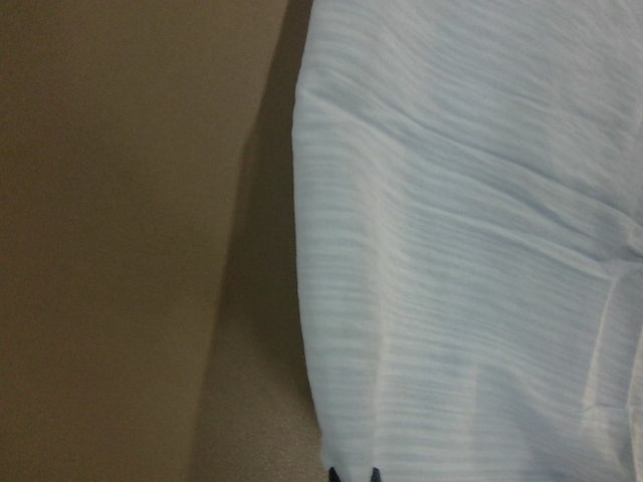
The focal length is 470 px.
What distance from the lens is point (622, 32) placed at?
213mm

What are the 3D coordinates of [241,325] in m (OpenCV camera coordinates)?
(-0.032, 0.032, 0.184)

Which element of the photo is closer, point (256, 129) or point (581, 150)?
point (256, 129)

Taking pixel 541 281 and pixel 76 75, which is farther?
pixel 541 281

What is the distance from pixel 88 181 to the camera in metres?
0.17

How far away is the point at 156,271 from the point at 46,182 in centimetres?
4.8

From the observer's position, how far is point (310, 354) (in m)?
0.16

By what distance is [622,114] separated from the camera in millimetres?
216

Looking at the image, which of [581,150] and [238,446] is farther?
[581,150]

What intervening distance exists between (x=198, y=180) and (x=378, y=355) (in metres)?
0.10

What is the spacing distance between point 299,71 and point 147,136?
0.06 m

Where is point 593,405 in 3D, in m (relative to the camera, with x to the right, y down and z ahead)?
(0.130, 0.078, 0.224)

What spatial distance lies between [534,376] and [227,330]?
5.51 inches

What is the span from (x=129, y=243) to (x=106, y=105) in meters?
0.05

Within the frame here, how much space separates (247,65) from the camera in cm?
17.7

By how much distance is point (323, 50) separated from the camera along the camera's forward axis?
0.18 meters

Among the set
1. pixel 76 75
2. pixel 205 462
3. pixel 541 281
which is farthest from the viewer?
pixel 541 281

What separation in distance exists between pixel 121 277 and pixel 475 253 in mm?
144

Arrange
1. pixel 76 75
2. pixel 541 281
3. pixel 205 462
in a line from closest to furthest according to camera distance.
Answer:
1. pixel 76 75
2. pixel 205 462
3. pixel 541 281

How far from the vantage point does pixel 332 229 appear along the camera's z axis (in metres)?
0.17

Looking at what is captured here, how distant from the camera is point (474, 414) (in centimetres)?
21.0

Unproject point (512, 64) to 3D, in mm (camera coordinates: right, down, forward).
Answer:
(82, -77, 200)

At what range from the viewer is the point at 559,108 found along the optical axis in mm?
207
